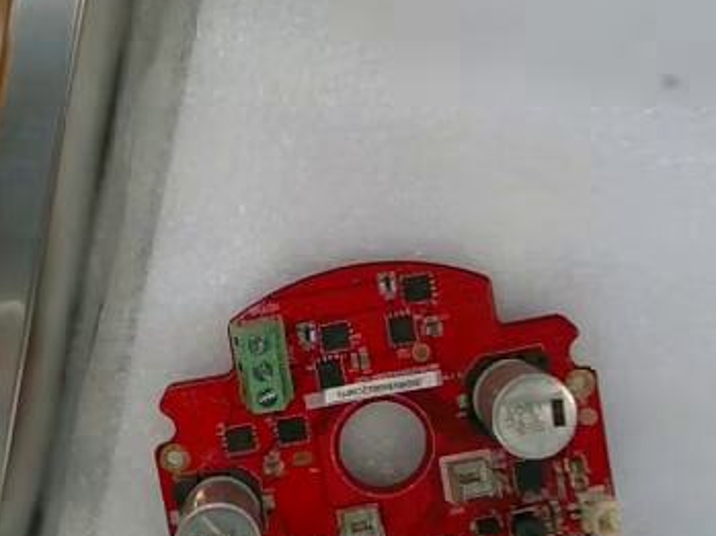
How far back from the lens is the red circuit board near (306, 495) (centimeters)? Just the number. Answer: 16.4
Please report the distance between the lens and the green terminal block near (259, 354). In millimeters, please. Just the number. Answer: 160
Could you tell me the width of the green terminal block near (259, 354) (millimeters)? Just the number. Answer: 10
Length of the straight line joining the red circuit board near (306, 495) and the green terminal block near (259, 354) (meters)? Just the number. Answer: 0.031
